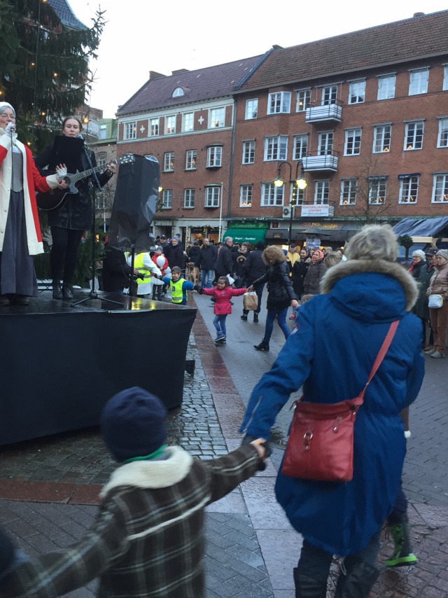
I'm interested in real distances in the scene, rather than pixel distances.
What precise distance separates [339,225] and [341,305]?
39145mm

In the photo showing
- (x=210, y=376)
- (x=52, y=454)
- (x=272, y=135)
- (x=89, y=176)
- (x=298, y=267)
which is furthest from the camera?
(x=272, y=135)

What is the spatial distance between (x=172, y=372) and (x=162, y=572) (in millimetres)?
4343

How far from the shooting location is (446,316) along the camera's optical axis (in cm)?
1110

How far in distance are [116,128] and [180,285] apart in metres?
56.6

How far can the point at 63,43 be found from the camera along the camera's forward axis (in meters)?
9.26

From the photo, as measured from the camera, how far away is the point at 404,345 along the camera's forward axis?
2.42m

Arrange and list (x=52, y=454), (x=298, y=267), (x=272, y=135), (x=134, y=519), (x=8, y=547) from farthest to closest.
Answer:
1. (x=272, y=135)
2. (x=298, y=267)
3. (x=52, y=454)
4. (x=134, y=519)
5. (x=8, y=547)

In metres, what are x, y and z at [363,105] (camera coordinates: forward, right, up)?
(39.88, 9.54, 13.22)

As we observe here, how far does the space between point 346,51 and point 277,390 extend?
44088mm

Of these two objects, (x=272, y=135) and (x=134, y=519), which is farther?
(x=272, y=135)

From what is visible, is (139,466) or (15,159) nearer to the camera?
(139,466)

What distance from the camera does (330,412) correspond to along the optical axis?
7.57ft

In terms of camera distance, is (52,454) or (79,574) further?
(52,454)

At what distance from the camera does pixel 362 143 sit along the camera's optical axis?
40.1 meters

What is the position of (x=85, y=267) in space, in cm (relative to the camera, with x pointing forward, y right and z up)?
(918, -224, 51)

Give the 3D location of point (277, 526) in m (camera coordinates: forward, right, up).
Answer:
(3.82, 0.36, -1.54)

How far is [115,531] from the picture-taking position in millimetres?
1567

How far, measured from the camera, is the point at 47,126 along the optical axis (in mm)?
9342

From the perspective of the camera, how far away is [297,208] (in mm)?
42484

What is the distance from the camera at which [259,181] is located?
4484 cm

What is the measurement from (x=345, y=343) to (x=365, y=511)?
2.28 feet

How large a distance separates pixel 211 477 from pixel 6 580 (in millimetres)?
728
